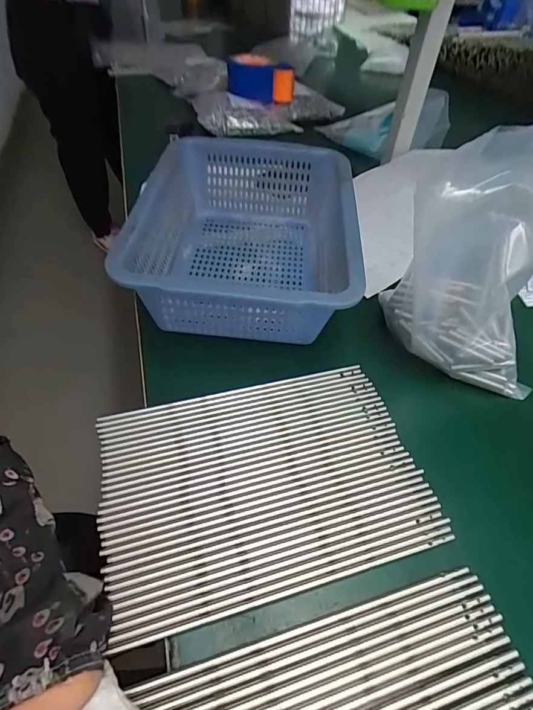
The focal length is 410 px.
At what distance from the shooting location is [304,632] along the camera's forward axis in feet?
0.867

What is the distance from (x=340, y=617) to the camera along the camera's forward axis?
27.2cm

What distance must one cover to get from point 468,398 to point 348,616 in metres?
0.253

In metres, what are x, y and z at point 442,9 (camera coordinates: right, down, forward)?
(0.243, -0.476, 0.568)

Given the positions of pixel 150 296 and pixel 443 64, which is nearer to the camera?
pixel 150 296

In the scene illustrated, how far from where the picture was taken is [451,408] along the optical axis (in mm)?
428

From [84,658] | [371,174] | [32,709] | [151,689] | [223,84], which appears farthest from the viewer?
[223,84]

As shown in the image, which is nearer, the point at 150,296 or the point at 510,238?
the point at 510,238

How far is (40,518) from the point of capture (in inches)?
10.34

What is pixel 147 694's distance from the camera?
23.8 cm

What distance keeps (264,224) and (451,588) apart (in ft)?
1.562

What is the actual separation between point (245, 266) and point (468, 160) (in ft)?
0.889

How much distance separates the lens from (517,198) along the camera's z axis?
0.981ft

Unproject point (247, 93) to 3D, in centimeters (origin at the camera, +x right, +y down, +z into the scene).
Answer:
(-4.2, -57.3, 90.5)

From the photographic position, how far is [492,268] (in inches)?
13.88

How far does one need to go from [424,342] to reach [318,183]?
0.285 m

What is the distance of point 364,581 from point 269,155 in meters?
0.505

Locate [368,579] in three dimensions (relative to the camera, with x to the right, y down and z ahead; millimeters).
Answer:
(72, 158, 290)

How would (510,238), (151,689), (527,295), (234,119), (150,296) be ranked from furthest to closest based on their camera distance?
(234,119) > (527,295) > (150,296) > (510,238) > (151,689)

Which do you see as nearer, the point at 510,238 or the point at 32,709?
the point at 32,709

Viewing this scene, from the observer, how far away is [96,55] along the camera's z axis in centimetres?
110.7

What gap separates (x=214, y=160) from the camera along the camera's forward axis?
21.44 inches

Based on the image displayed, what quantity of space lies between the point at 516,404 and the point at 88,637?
404 millimetres
